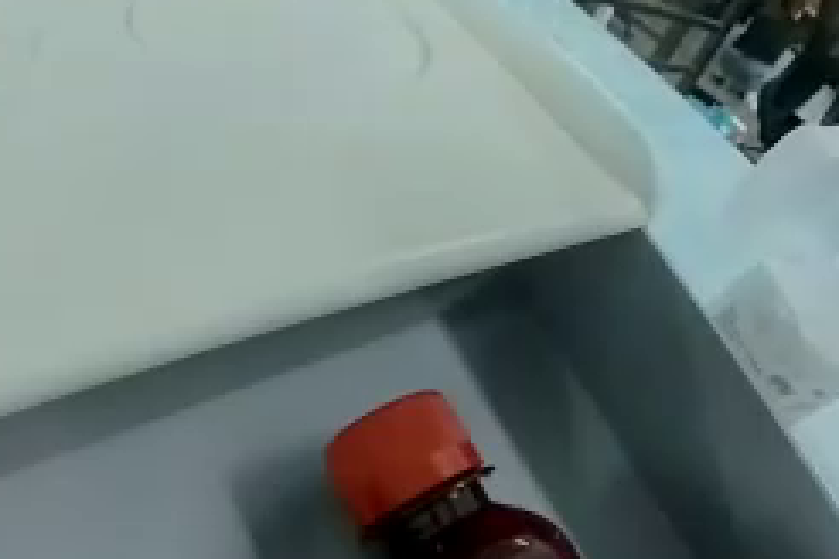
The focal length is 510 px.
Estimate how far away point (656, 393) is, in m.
0.147
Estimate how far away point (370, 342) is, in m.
0.154
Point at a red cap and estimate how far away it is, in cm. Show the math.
Location: (410, 444)
Endpoints: (334, 487), (463, 423)
Size in pixels = sqrt((463 - 334)^2 + (487 - 423)^2) = 144 px
True size ≈ 2.8 cm
Depth = focal length * true size / size in pixels = 510 * 2.8 / 144 = 9.9 cm
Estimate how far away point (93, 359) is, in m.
0.066
